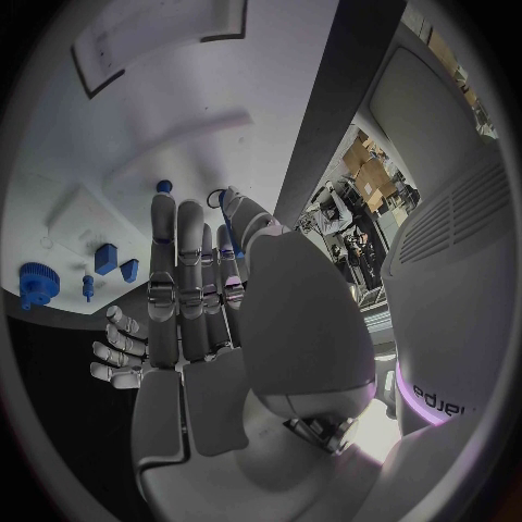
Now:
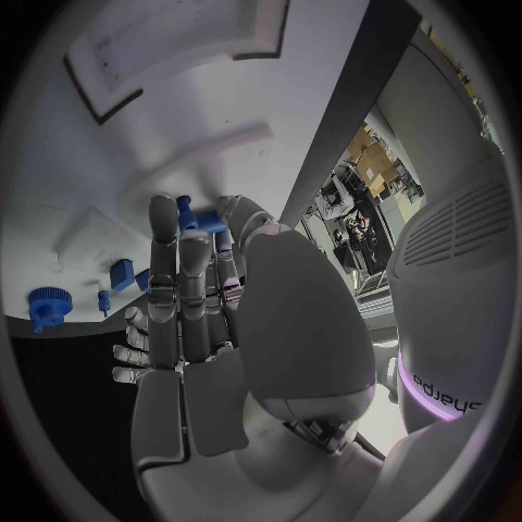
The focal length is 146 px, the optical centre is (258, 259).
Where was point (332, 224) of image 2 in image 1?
[330, 239]
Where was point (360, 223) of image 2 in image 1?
[358, 239]
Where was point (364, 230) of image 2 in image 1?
[362, 245]
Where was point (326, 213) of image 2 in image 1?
[325, 228]
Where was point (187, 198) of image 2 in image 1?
[168, 184]
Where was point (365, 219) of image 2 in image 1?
[364, 234]
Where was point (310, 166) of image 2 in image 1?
[299, 166]
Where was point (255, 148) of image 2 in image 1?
[235, 136]
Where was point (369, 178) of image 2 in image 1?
[367, 193]
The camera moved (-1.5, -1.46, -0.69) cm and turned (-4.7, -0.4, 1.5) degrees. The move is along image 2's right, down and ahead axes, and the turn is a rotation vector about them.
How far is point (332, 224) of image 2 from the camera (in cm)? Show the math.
In image 1: (330, 239)
Lens distortion: too large to triangulate
Depth by eye ≈ 272.2 cm
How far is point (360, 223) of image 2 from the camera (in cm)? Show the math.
In image 1: (358, 239)
Lens distortion: too large to triangulate
Depth by eye ≈ 210.6 cm
